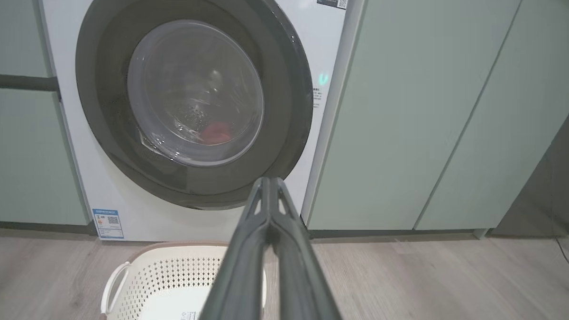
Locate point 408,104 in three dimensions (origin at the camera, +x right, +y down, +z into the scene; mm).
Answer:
(339, -154, 642)

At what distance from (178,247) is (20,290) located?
44.8 cm

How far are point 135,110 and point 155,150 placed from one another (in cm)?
10.6

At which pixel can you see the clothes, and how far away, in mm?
[216, 132], 609 mm

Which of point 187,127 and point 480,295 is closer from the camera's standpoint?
point 187,127

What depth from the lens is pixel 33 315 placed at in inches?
20.00

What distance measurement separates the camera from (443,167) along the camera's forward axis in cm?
77.9

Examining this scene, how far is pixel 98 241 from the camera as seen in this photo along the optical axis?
0.733 m

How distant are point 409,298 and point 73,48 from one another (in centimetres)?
108.8

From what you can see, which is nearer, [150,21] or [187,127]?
[150,21]

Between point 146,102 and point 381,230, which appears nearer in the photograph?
point 146,102

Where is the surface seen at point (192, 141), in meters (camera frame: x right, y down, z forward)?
(-0.246, -0.051, 0.614)

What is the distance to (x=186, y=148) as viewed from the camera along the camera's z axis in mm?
619

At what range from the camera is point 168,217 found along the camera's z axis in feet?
2.258

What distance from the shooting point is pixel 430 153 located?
0.741m

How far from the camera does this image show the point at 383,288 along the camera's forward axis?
2.433 feet

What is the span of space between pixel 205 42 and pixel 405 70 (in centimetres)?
49.2

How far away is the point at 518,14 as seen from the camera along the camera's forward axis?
581 mm
